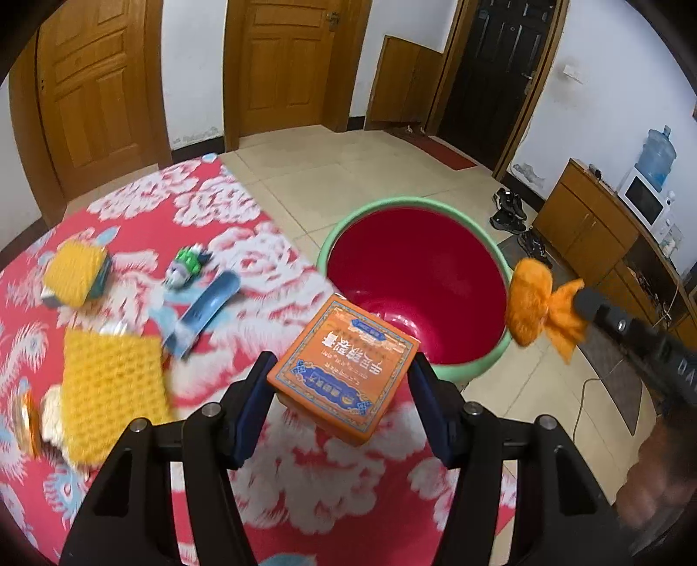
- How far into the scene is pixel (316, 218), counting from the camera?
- Looks like 1148 mm.
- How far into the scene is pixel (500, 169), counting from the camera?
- Looks like 1834 mm.
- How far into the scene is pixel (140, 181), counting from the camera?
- Looks like 286 mm.
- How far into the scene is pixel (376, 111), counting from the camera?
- Looks like 1886 mm.
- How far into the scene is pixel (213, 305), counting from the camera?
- Looks like 184 mm.
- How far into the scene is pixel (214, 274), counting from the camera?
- Looks like 208 mm.
